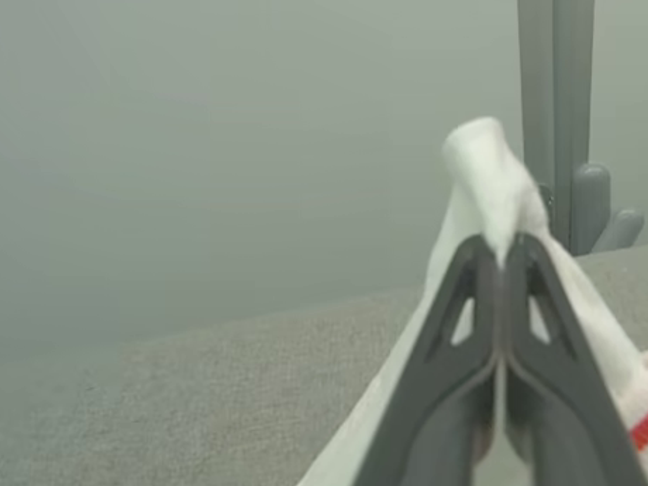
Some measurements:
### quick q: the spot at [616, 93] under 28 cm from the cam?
No.

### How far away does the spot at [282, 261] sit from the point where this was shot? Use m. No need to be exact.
0.70 m.

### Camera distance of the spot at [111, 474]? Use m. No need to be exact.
0.31 m.

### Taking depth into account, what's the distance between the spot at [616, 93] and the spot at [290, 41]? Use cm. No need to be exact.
31 cm.

